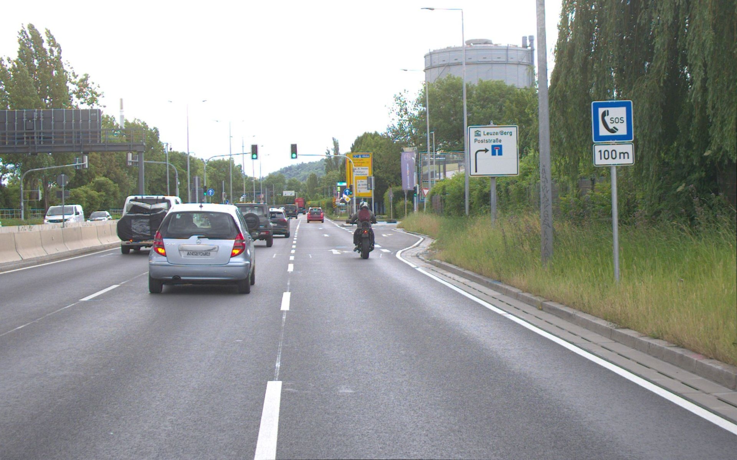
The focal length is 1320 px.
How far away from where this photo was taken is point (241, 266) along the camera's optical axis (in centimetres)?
2183

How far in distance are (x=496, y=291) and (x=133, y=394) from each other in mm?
13525

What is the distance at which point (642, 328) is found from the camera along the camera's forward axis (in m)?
14.8

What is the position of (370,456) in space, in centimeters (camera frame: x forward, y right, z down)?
(820, 3, 143)

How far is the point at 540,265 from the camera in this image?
23228 millimetres

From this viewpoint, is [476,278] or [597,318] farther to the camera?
[476,278]

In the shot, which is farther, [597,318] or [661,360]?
[597,318]

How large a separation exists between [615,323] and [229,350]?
4847 millimetres

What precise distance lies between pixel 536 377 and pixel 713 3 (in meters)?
12.9

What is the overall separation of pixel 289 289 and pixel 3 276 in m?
6.43

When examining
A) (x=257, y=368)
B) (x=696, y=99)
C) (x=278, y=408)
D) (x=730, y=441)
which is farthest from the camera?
(x=696, y=99)

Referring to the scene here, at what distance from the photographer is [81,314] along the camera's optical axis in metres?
18.7

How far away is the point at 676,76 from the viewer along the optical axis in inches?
958

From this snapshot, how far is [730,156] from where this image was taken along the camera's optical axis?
24961 mm

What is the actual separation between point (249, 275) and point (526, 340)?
7.69 metres

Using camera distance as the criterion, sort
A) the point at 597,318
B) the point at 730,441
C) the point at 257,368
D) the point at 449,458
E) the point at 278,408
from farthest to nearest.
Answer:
the point at 597,318 > the point at 257,368 > the point at 278,408 > the point at 730,441 > the point at 449,458

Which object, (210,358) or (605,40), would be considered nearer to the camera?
(210,358)

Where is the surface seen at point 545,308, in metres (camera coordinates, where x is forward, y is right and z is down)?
(19.76, 2.69, 1.24)

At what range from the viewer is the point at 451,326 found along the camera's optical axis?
56.1 ft

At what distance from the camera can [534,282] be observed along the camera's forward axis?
22.0 m

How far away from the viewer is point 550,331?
53.6 feet

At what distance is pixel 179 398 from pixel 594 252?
14163 millimetres

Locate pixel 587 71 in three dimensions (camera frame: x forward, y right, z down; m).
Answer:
(28.33, 4.77, -3.30)
